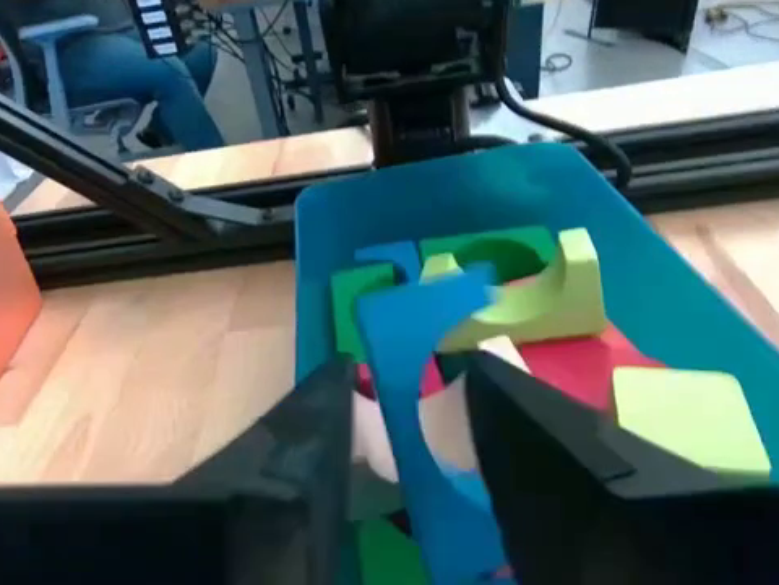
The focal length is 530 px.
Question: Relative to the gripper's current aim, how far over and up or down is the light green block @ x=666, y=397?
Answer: 6.4 cm right, 1.2 cm down.

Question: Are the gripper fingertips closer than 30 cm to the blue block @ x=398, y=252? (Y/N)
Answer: Y.

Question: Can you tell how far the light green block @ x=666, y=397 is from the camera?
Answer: 12.3 cm.

